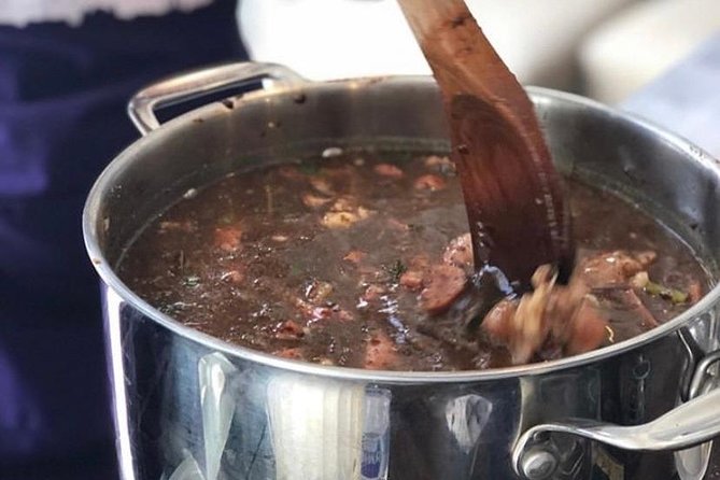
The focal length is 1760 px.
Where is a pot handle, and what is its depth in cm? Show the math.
Pixel: (200, 88)
Endpoints: (127, 108), (286, 67)
Size in pixels = √((286 - 127)² + (108 - 67)²) = 164 px
Actual size ≈ 8.4 cm
Depth = focal length · actual size / size in pixels = 1760 · 8.4 / 164 = 90.1 cm
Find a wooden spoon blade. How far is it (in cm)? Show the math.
Pixel: (508, 194)
Endpoints: (465, 95), (564, 276)
Size in pixels = √((564 - 465)² + (276 - 95)²) = 206 px
Actual size ≈ 9.2 cm
Depth = focal length · actual size / size in pixels = 1760 · 9.2 / 206 = 78.6 cm
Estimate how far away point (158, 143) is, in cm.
84.5
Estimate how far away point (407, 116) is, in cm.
91.7
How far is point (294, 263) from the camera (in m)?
0.818
